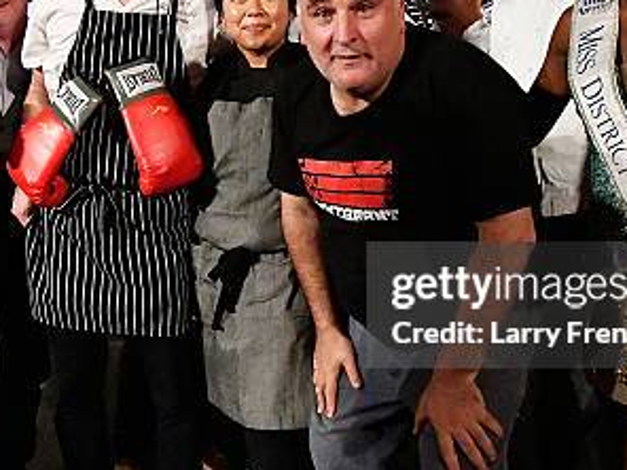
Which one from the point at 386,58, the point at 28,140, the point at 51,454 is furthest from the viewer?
the point at 51,454

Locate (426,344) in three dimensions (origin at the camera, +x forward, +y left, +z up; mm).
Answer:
(1853, -218, -209)

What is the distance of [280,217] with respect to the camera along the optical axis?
2199mm

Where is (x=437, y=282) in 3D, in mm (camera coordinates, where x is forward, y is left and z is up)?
(1807, -234, -88)

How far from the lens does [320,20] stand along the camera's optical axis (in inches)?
66.8

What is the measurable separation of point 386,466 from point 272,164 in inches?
25.7

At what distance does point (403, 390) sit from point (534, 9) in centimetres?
116

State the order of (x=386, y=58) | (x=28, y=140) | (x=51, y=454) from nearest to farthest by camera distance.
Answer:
(x=386, y=58) → (x=28, y=140) → (x=51, y=454)

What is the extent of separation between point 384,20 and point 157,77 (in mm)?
658

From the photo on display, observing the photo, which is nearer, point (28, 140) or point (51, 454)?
point (28, 140)

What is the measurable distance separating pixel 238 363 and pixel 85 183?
57 cm

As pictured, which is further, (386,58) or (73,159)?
(73,159)

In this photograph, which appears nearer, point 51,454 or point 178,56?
point 178,56

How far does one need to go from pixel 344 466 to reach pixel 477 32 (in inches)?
60.4

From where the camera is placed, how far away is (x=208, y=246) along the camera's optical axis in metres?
2.26

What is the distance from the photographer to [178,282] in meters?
2.26

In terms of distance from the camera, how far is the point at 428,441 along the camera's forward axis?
1820mm

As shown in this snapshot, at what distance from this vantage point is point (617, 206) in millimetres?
1839

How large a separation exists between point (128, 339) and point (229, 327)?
0.89 ft

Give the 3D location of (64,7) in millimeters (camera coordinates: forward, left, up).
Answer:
(2227, 612, 560)

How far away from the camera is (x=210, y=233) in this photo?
2.25 metres

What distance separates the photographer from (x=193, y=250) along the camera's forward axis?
7.54 ft

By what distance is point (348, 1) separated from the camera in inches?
65.6
